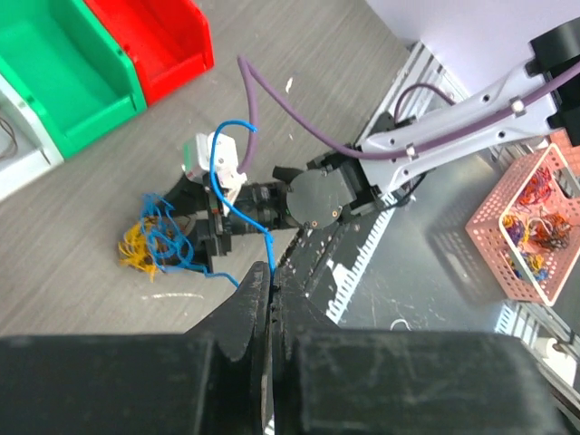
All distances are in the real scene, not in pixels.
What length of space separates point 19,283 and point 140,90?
0.26m

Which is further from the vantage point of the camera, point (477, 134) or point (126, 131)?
point (126, 131)

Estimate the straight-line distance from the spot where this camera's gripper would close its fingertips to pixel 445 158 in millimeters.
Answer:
289

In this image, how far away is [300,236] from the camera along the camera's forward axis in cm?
61.4

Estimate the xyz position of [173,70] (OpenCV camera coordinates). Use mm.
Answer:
(-153, -193, 506)

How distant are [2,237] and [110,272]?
0.12m

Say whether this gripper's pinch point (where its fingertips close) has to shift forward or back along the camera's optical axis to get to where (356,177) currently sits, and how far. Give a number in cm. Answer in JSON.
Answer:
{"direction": "forward", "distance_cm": 26.7}

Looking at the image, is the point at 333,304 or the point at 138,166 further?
the point at 333,304

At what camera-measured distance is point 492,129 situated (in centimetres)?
34.4

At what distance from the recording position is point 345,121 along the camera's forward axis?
0.70 m

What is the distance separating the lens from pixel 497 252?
0.77 metres

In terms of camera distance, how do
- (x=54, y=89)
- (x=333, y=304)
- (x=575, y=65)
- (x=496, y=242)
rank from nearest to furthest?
(x=575, y=65)
(x=54, y=89)
(x=333, y=304)
(x=496, y=242)

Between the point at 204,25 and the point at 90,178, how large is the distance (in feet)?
0.80

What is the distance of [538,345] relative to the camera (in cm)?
85.4

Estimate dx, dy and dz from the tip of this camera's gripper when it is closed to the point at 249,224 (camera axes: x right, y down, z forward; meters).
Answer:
(-0.036, -0.011, 0.280)

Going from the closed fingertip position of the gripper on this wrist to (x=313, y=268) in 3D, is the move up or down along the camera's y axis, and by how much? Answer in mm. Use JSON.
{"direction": "down", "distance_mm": 61}

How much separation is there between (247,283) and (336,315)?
1.730 ft

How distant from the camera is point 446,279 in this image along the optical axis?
2.473 feet

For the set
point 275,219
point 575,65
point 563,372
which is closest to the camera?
point 575,65

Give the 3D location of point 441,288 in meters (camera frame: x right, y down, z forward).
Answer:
(0.284, 0.134, 0.745)

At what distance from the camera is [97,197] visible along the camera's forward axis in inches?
18.81

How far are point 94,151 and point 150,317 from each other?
22.1 cm

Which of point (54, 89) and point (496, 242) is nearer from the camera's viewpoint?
point (54, 89)

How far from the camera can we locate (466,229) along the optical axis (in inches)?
31.68

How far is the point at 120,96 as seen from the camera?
0.50 m

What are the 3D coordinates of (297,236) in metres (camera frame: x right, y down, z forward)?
(0.011, 0.030, 0.612)

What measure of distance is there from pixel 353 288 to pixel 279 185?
279mm
